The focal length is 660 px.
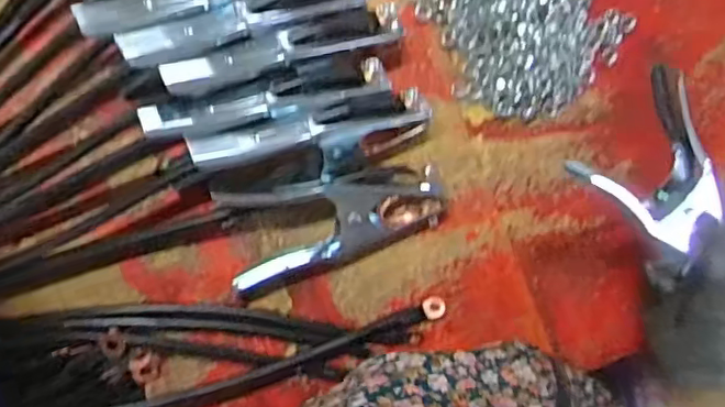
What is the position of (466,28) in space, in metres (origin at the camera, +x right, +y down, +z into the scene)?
(0.077, -0.130, 0.486)

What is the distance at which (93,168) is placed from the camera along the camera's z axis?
46.8 centimetres

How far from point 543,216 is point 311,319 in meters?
0.194

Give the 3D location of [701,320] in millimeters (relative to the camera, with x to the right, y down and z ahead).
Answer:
(231, 80, 443)

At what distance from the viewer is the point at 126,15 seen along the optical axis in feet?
1.301

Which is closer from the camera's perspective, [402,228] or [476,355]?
[476,355]

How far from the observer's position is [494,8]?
479mm

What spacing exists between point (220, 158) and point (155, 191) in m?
0.077

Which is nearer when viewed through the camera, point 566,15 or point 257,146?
point 257,146

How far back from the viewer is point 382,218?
0.478 m

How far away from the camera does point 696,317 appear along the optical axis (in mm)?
445

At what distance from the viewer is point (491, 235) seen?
1.650 ft

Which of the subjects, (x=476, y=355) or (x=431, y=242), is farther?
(x=431, y=242)

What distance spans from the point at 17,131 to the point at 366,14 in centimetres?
25.1

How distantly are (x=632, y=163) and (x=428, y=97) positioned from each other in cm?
16.7

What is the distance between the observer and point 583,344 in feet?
1.667

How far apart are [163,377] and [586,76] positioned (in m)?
0.385

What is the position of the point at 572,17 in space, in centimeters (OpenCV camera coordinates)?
(15.6, -13.8, 48.5)

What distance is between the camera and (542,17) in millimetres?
473

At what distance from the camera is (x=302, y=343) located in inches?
19.11

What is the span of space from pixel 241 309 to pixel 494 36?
27.3 cm
